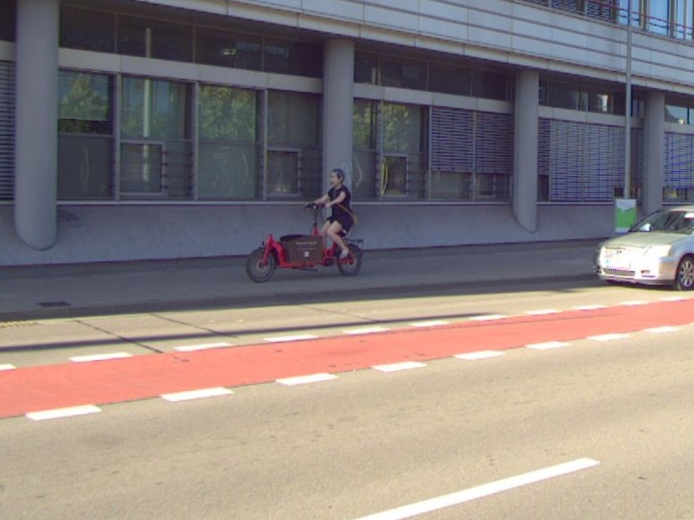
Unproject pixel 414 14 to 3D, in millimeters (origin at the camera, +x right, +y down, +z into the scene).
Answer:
(1409, -4912, 18450)

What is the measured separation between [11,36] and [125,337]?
7159 millimetres

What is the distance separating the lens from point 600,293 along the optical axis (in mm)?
14251

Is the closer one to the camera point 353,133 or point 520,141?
point 353,133

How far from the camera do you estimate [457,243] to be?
2027cm

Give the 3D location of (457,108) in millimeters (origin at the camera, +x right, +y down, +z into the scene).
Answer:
(2639, -3473, 21248)

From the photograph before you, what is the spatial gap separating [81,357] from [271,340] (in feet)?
6.30

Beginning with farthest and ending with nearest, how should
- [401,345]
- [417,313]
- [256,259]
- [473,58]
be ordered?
1. [473,58]
2. [256,259]
3. [417,313]
4. [401,345]

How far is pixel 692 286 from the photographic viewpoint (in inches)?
598

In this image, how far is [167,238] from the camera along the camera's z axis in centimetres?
1609

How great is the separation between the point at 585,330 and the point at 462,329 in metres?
1.42

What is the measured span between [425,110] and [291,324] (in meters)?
10.8

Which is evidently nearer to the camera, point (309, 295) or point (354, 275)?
point (309, 295)

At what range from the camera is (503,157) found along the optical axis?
22270mm

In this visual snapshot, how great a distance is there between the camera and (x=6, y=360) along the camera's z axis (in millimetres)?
8699

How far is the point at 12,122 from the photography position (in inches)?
585

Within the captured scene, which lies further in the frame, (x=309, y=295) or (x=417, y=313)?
(x=309, y=295)

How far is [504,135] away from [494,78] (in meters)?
1.38

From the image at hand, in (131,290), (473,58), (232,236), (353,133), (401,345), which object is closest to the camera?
(401,345)

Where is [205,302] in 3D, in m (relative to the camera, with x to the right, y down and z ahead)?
(-1.93, 0.55, 12.96)

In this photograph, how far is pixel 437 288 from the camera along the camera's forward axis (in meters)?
15.1

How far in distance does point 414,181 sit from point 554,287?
20.5ft

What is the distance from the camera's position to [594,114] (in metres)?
24.5
